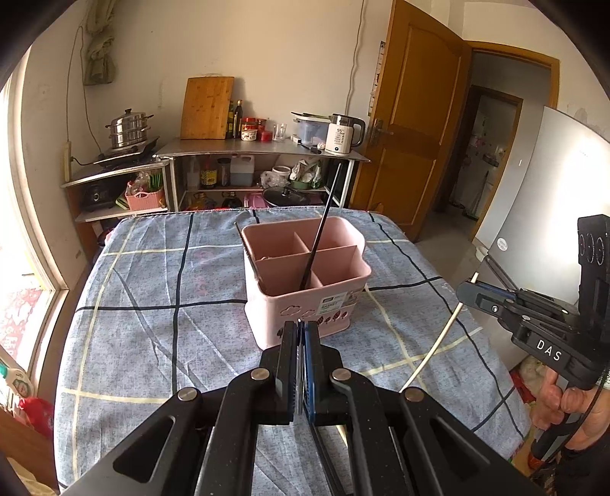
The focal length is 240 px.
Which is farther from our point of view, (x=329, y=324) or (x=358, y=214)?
(x=358, y=214)

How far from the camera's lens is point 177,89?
1018 millimetres

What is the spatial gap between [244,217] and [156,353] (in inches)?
15.10

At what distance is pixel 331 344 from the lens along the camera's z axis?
324 millimetres

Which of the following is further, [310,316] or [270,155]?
[270,155]

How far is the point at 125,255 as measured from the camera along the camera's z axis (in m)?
0.390

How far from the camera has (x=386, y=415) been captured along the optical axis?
2.54 inches

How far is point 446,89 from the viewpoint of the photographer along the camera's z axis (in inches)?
41.79

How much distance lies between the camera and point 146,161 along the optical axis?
0.913m

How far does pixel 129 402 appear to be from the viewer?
197 millimetres

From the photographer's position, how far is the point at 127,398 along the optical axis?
20.0cm

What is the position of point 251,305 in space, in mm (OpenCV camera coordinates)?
(-70, 53, 314)

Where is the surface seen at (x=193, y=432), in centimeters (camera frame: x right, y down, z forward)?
(-3.4, 5.1, 5.4)

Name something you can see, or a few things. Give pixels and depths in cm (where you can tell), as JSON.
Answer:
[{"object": "pink divided utensil holder", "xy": [280, 273], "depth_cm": 27.6}, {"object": "blue checked cloth", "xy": [153, 324], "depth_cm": 29.3}, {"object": "pale wooden chopstick", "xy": [435, 344]}, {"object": "wooden door", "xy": [416, 115], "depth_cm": 118.8}, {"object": "metal shelf", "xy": [263, 149], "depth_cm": 114.1}, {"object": "black chopstick", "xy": [318, 237], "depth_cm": 27.5}]

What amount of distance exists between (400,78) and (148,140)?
1.575 metres

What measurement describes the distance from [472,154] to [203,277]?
3.797 metres

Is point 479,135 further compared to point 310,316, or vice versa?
point 479,135

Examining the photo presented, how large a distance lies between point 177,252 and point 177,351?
223mm
